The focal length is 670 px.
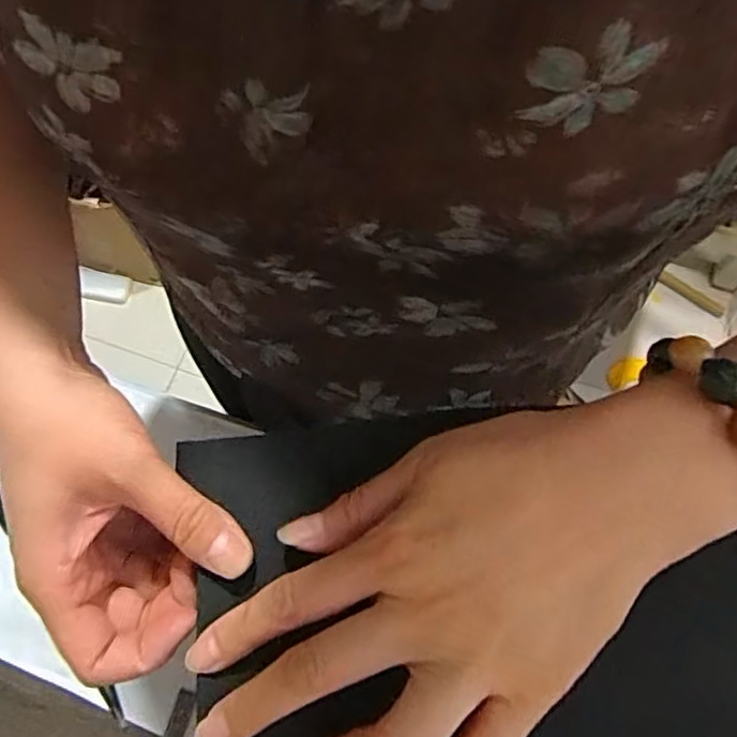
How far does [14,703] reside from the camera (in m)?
0.529

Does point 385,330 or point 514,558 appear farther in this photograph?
point 385,330

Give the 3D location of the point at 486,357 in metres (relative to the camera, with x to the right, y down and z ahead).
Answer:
(0.061, -0.006, 0.349)

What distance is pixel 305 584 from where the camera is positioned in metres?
0.233

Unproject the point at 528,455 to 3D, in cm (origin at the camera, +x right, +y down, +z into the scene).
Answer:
(5.3, 2.9, 22.4)

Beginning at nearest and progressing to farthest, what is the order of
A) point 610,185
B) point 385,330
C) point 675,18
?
point 675,18, point 610,185, point 385,330

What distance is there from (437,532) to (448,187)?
0.371 feet

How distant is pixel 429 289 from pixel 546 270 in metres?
0.053

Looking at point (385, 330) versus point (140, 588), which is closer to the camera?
point (140, 588)

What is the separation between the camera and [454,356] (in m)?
0.346

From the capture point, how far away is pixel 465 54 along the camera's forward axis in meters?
0.182

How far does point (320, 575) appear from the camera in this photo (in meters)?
0.233

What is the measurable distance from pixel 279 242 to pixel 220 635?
14.9cm

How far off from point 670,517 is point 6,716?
547 mm

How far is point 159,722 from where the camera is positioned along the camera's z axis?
1.748 feet

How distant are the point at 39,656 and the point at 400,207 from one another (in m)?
0.521

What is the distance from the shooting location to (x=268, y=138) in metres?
0.206

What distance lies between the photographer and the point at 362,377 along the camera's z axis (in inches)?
15.11

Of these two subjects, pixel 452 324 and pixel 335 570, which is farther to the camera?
pixel 452 324

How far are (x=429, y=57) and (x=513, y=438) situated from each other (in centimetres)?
12.5

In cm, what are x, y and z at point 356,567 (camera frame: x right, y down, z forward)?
(-0.4, 6.7, 22.7)

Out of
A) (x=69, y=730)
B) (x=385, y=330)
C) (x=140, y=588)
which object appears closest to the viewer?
(x=140, y=588)

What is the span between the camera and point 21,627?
55.8cm
